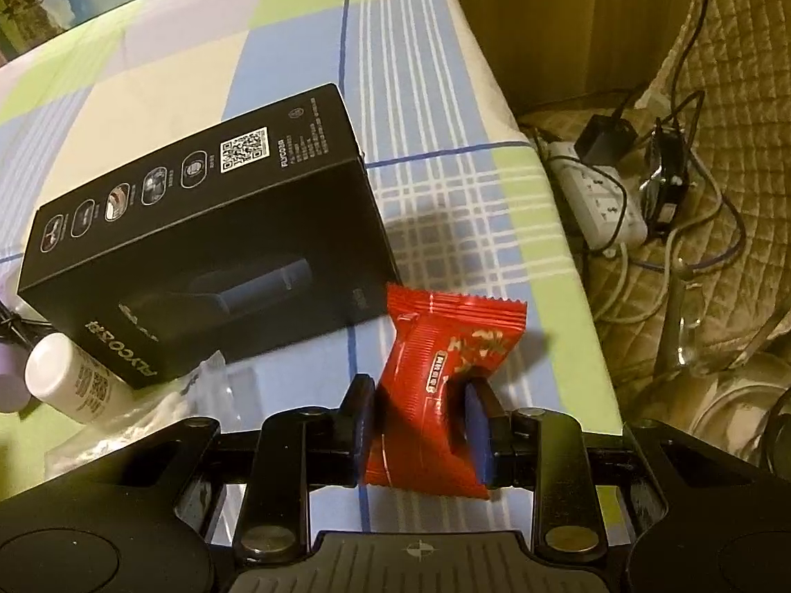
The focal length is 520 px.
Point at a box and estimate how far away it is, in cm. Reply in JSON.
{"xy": [241, 240], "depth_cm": 15.0}
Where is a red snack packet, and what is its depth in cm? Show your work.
Position in the image: (453, 337)
Opposite edges: (430, 493), (458, 294)
Size in pixels = sqrt((458 - 430)**2 + (493 - 294)**2) = 201 px
Real size ~ 5.7 cm
Depth = focal length * real size / size in pixels = 520 * 5.7 / 201 = 14.7 cm
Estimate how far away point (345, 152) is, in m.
0.144
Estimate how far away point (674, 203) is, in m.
0.517
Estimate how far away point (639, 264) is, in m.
0.556
